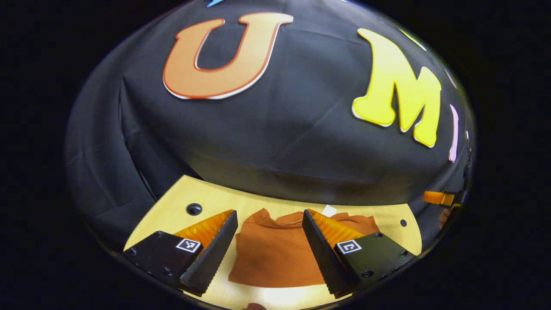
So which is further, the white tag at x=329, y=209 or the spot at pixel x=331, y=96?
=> white tag at x=329, y=209
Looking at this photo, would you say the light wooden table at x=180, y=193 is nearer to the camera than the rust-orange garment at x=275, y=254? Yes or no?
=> No
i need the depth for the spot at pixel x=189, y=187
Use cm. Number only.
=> 43.9
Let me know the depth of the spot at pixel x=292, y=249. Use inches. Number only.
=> 11.4
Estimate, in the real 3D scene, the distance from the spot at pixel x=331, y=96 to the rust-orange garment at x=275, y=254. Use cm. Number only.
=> 41.7
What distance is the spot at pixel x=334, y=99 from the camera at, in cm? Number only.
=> 19.5
